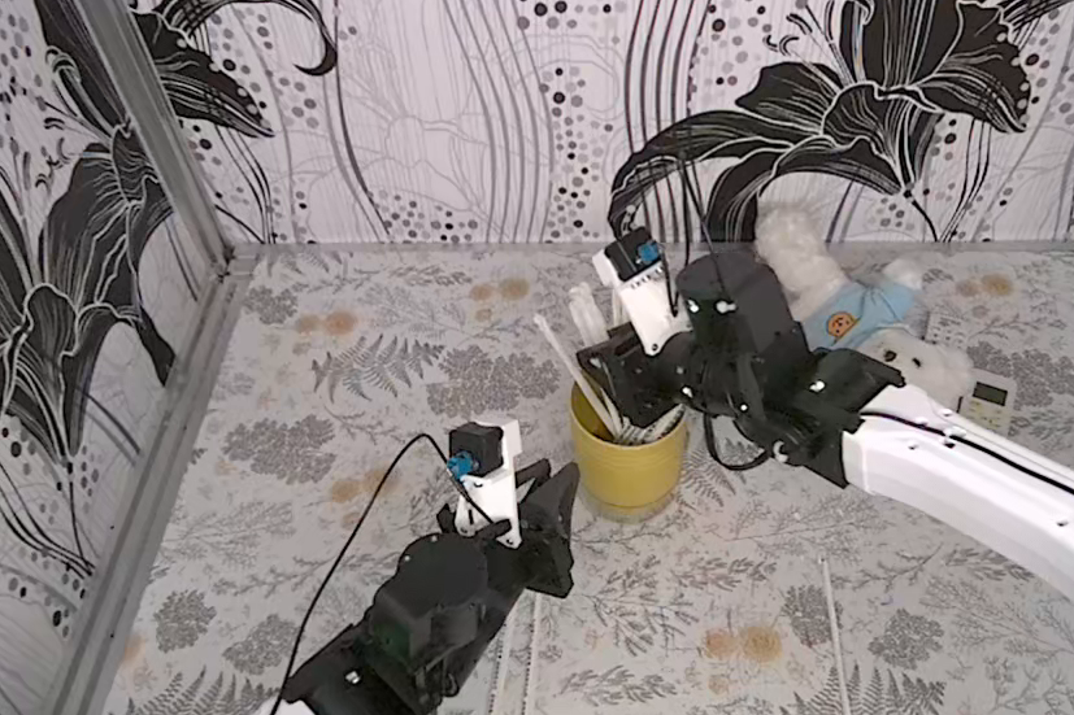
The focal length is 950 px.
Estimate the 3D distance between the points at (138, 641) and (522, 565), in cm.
47.1
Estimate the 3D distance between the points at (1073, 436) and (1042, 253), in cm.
29.5
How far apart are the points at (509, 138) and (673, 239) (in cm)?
26.3
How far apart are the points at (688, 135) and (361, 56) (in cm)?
39.0
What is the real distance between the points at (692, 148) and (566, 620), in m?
0.58
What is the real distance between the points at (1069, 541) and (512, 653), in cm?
55.9
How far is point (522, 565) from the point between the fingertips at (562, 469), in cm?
11.2
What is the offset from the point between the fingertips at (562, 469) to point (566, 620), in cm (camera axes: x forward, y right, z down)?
13.2, -0.4, 16.6
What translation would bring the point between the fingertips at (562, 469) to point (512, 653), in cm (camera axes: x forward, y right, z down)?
11.0, -5.5, 19.0
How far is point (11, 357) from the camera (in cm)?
86.4
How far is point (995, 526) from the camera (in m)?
0.54
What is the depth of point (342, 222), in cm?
124.4
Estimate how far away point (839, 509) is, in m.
1.00
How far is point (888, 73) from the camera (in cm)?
108.8
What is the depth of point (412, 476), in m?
1.03
